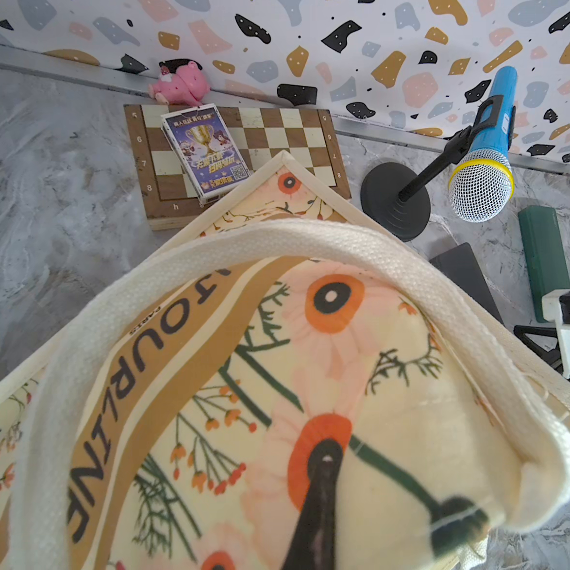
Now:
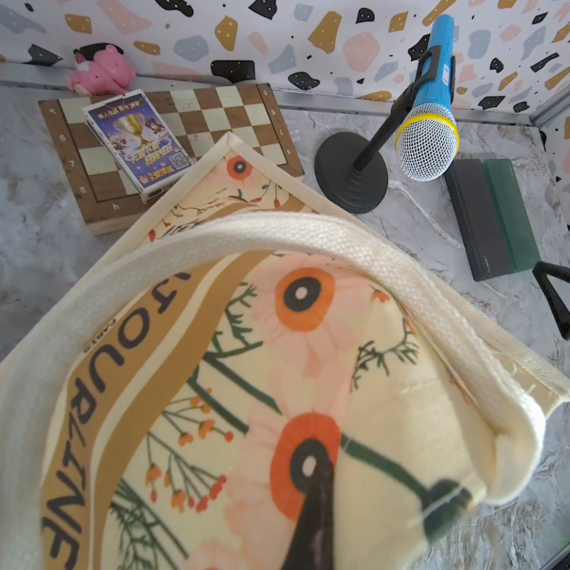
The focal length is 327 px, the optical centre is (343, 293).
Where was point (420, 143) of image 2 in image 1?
[474, 186]
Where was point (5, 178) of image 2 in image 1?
[83, 168]
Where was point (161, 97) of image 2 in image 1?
[230, 112]
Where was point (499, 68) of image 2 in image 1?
[553, 118]
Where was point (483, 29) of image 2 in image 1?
[542, 81]
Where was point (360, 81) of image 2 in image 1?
[414, 116]
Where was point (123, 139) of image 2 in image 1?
[192, 146]
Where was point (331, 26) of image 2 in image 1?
[395, 64]
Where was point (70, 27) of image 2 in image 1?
[160, 43]
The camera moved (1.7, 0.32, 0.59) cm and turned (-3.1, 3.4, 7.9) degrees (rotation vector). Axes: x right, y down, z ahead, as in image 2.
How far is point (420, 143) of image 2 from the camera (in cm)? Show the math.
Same point in image 1: (474, 186)
Lens distortion: small, but non-square pixels can throw off triangulation
Estimated depth ≈ 26.6 cm
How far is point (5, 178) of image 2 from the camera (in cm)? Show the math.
Same point in image 1: (83, 168)
Lens distortion: small, but non-square pixels can throw off triangulation
Estimated depth ≈ 31.2 cm
